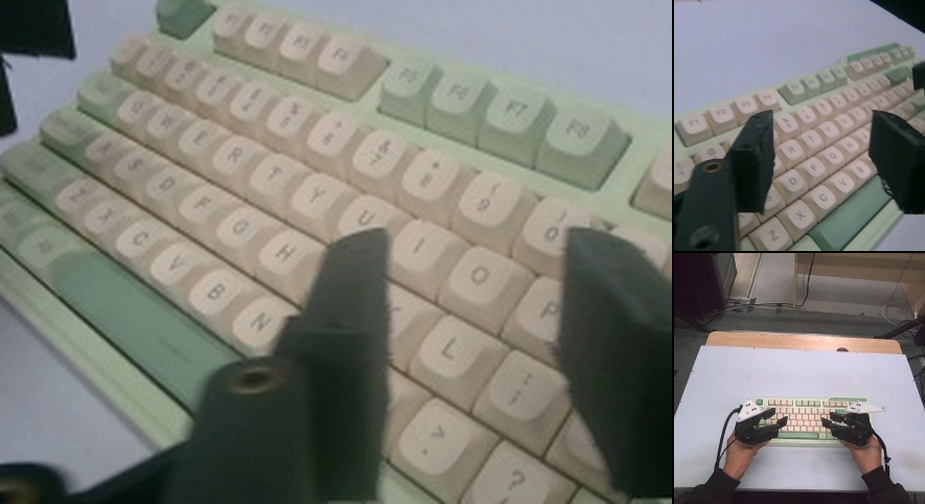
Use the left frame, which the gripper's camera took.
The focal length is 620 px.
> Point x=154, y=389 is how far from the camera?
Along the camera's viewing axis, point x=154, y=389 is 16.8 cm out.
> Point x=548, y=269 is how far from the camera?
Along the camera's viewing axis, point x=548, y=269 is 13.8 cm out.
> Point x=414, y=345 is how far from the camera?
Along the camera's viewing axis, point x=414, y=345 is 14.1 cm out.
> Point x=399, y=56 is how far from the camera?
Along the camera's viewing axis, point x=399, y=56 is 20.4 cm out.
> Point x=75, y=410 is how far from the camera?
Along the camera's viewing axis, point x=75, y=410 is 20.2 cm out.
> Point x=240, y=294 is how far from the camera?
Along the camera's viewing axis, point x=240, y=294 is 16.8 cm out.
